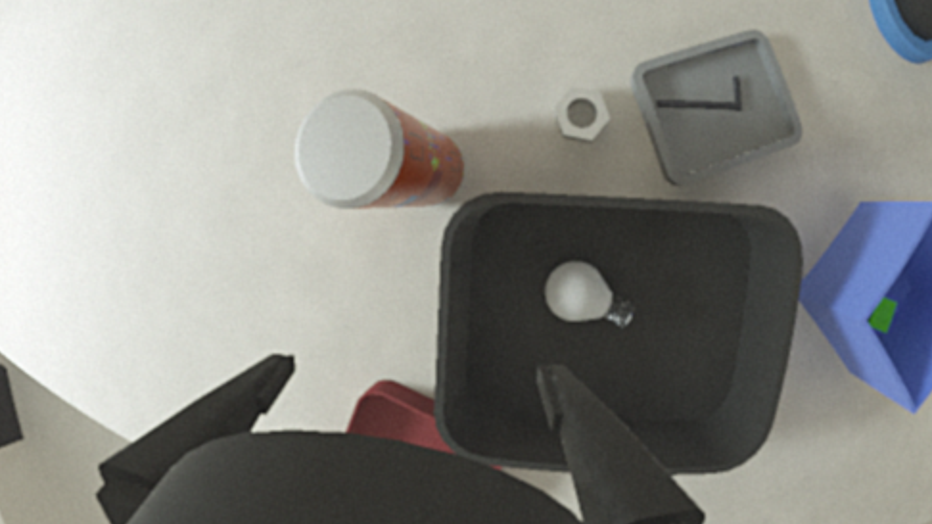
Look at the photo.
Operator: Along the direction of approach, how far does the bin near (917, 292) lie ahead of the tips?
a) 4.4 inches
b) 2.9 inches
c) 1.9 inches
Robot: a
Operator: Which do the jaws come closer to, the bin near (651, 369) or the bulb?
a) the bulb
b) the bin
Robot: a
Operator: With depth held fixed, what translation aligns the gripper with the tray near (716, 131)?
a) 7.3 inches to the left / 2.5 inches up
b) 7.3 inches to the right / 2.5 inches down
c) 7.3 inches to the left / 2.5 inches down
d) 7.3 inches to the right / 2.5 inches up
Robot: d
